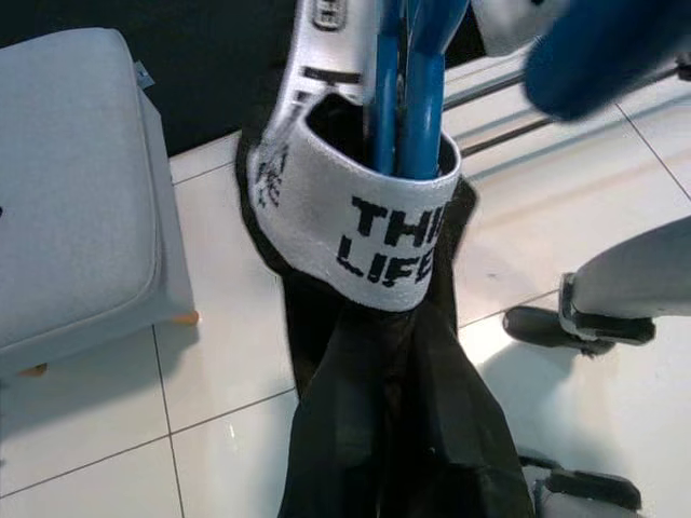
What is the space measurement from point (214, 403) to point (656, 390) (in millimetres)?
738

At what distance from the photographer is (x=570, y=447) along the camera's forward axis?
68.2 cm

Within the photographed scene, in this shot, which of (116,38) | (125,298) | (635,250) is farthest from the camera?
(116,38)

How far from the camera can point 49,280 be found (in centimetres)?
53.7

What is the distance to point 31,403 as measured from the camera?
83.8cm

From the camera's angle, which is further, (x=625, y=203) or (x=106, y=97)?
(x=625, y=203)

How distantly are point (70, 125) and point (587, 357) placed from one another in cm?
88.1

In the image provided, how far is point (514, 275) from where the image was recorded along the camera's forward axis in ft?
2.62

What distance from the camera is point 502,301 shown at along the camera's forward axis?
78.3 cm

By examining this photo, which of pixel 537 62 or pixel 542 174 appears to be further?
pixel 542 174

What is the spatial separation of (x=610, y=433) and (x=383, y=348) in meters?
0.77

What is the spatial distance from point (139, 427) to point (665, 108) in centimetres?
118.1

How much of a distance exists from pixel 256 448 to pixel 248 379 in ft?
0.39

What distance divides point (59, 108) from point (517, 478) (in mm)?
784

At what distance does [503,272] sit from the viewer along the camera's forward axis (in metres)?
0.80

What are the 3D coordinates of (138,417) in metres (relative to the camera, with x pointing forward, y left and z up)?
(0.797, 0.385, -0.288)

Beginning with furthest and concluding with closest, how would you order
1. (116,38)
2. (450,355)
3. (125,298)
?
(116,38) → (125,298) → (450,355)

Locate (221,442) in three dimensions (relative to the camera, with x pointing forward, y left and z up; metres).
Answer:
(0.762, 0.223, -0.321)

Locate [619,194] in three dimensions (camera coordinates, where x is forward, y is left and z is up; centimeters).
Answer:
(82.9, -51.1, 12.2)

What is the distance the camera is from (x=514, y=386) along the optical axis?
0.73 meters

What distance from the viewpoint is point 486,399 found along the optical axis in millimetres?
67

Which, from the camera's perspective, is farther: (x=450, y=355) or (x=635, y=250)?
(x=635, y=250)

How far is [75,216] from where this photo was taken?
57.0 cm
